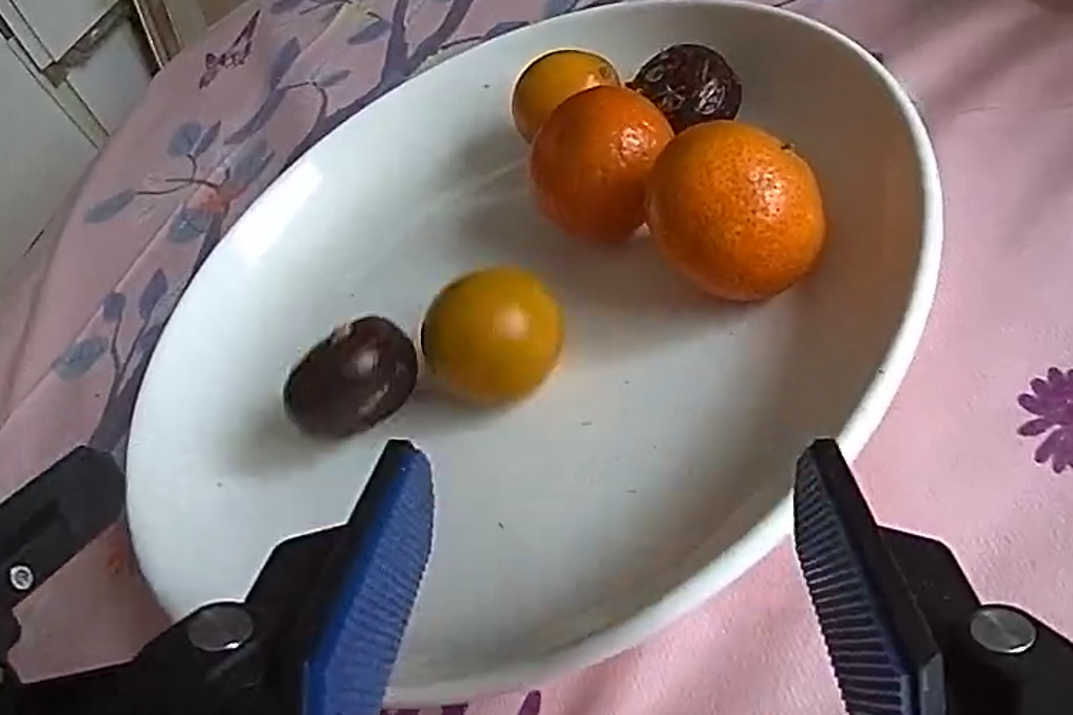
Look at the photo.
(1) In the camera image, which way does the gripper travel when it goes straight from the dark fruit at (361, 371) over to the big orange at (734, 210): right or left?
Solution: right
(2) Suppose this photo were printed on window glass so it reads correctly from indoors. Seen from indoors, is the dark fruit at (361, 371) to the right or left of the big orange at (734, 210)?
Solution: left
